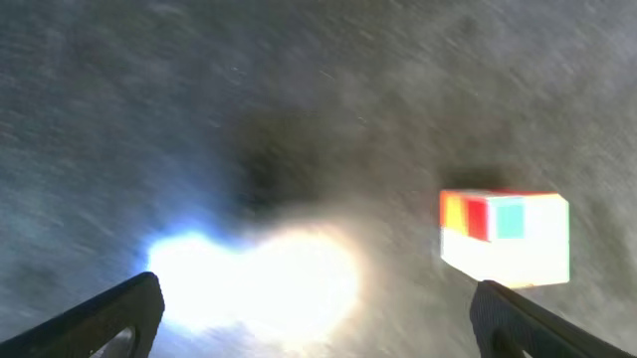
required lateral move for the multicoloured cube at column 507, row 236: right
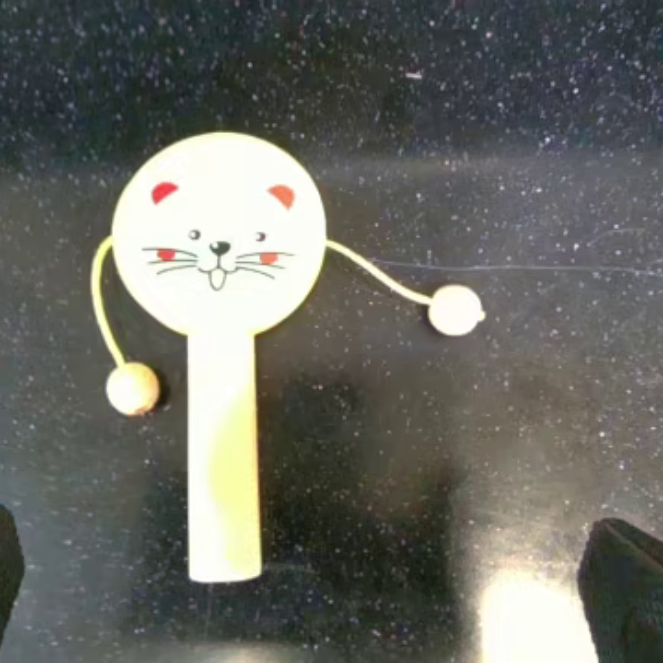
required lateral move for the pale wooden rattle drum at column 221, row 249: left
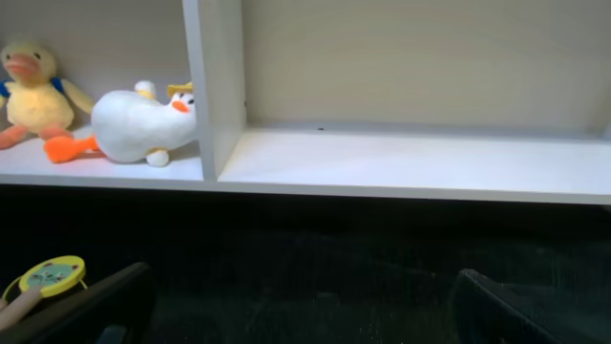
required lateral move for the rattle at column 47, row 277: left
